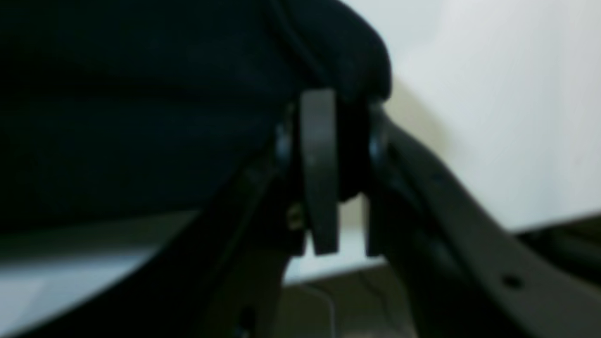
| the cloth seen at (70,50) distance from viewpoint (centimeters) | 14.3 |
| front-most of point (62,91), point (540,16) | point (62,91) |
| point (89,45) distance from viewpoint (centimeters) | 14.3 |
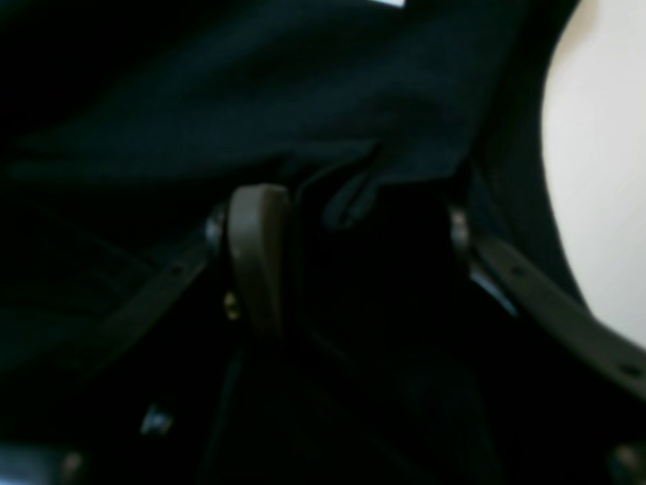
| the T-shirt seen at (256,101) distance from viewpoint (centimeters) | 12.4 |
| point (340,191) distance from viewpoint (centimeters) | 10.8 |
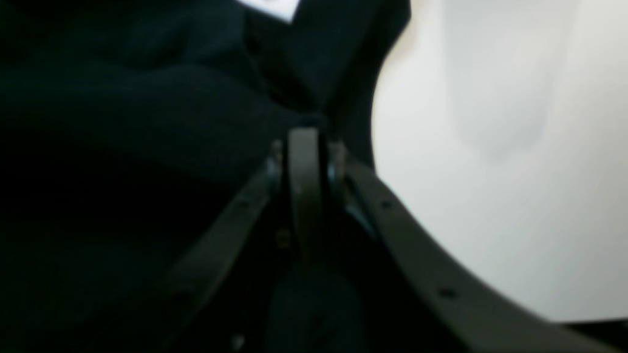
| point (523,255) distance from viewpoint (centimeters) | 18.4 |
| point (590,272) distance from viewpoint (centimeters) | 18.9 |
